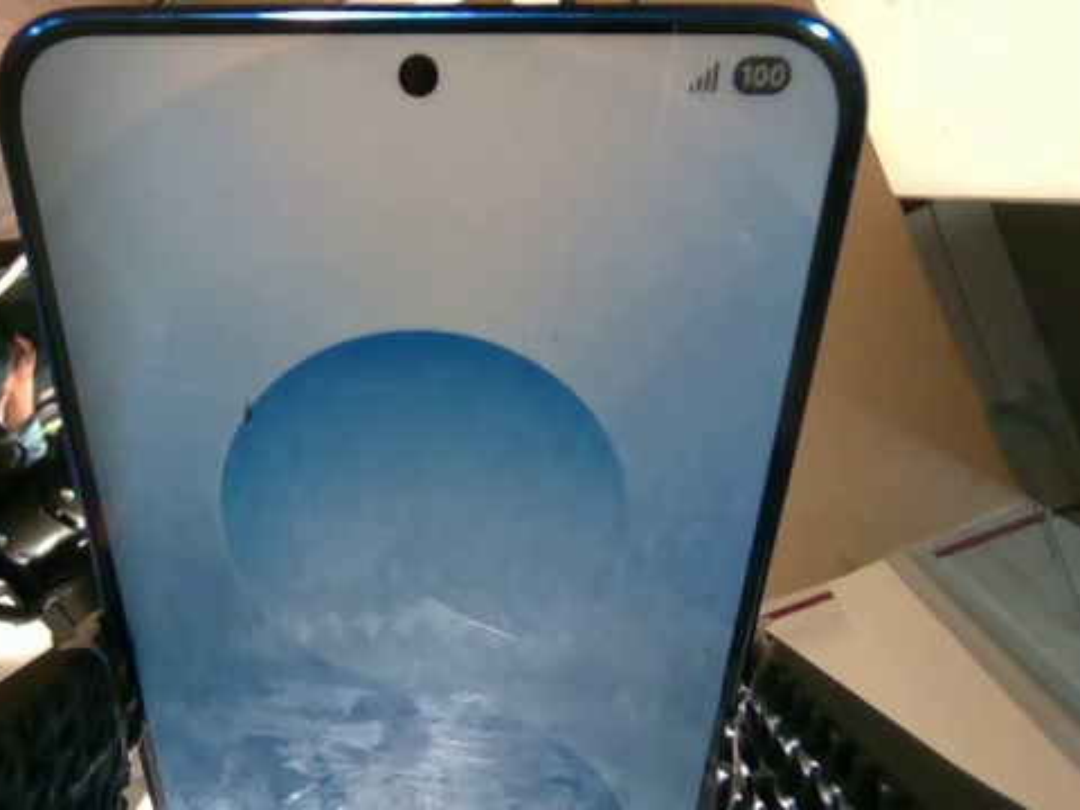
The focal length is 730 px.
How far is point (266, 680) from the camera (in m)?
0.092
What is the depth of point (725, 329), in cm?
7.4
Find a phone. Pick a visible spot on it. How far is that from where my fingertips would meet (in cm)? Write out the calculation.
Where the fingertips would meet: pixel (430, 664), depth ≈ 9.5 cm
Phone: pixel (435, 237), depth ≈ 7.2 cm
Forward = object depth − fingertip depth = 7.2 − 9.5 = -2.3 cm
Right of the fingertips ≈ 0.1 cm
Down from the fingertips ≈ -5.0 cm
Straight-line distance = √(forward² + right² + down²) = √((-2.3)² + 0.1² + (-5.0)²) = 5.5 cm
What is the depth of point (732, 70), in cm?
6.5
